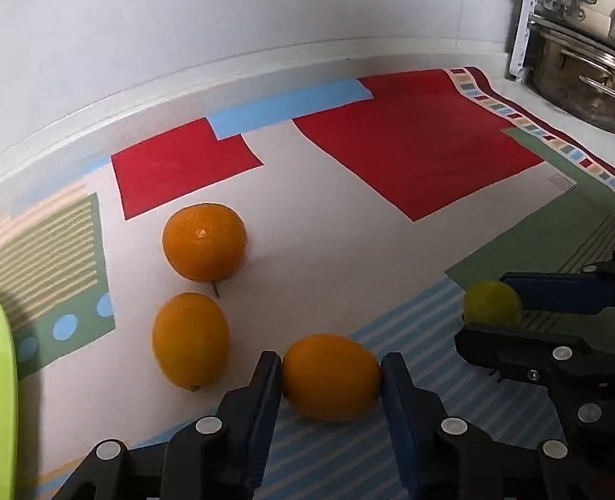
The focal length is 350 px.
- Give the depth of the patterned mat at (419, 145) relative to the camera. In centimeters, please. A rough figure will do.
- Roughly 25 cm
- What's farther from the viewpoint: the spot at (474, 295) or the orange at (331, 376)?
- The spot at (474, 295)
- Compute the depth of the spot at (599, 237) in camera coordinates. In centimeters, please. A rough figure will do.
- Roughly 18 cm
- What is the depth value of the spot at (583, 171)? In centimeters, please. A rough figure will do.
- Roughly 24 cm
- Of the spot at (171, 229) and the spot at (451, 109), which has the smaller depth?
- The spot at (171, 229)
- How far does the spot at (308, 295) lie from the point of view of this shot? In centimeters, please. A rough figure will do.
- Roughly 16 cm
